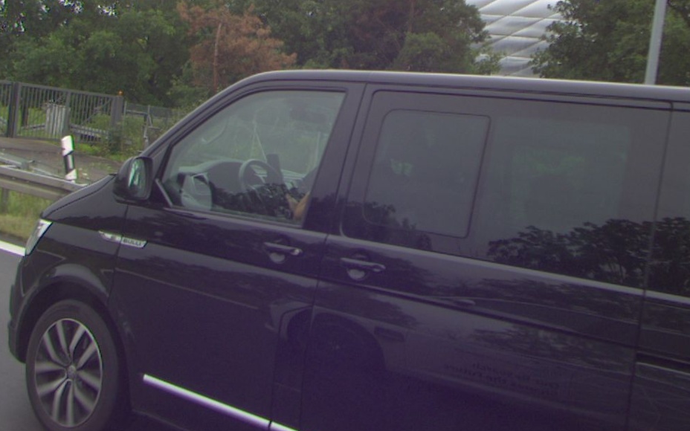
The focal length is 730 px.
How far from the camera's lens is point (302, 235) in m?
2.88

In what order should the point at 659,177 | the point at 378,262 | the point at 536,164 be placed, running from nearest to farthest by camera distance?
the point at 659,177, the point at 536,164, the point at 378,262

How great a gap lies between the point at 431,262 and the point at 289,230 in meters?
0.62

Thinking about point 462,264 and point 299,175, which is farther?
point 299,175

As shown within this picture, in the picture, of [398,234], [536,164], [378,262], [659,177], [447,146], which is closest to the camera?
[659,177]

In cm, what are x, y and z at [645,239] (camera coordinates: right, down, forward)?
(92, 7, 225)

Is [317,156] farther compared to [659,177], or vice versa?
[317,156]

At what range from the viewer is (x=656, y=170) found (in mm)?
2273

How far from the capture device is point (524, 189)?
2569 millimetres

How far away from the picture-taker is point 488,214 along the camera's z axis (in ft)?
8.43

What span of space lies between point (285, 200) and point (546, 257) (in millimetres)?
1176

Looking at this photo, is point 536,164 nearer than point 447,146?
Yes

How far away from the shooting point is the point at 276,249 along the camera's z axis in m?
2.85

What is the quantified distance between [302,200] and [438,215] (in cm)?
60

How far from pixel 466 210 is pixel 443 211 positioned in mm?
471

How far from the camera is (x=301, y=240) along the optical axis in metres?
2.86

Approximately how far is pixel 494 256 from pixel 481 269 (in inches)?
3.7

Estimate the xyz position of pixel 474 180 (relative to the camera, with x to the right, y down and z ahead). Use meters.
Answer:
(0.45, -0.12, 2.54)

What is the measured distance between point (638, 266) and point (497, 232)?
447mm

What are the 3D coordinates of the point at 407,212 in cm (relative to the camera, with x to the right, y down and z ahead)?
(35, -2, 409)

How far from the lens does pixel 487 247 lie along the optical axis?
98.6 inches

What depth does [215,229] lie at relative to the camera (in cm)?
316

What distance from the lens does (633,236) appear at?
2.29 meters
